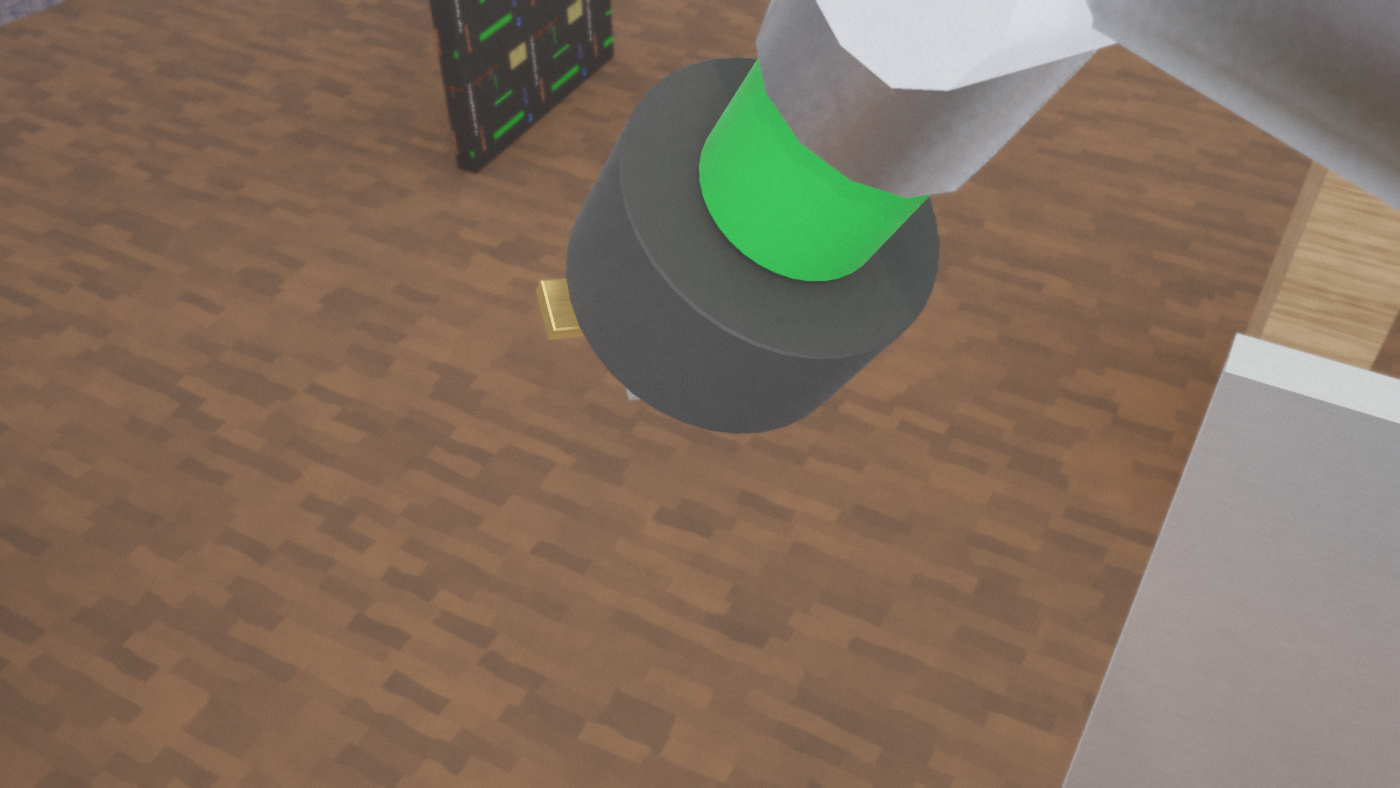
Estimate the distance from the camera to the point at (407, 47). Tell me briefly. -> It's roughly 2.33 m from the lens.
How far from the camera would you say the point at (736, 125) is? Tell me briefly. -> Somewhere near 0.26 m.
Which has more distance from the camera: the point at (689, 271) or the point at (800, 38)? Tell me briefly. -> The point at (689, 271) is further.
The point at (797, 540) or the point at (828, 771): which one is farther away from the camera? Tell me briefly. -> The point at (797, 540).
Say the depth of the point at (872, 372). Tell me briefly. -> 1.65 m from the camera.
